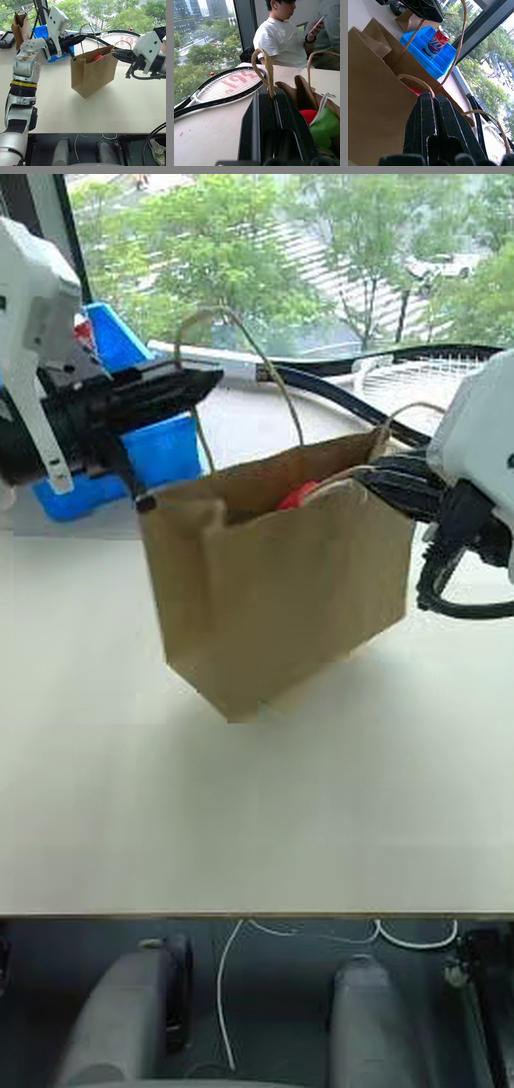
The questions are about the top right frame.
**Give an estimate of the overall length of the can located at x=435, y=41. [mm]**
101 millimeters

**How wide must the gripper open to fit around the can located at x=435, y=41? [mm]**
50 millimeters

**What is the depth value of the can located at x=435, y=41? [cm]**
47.9 centimeters

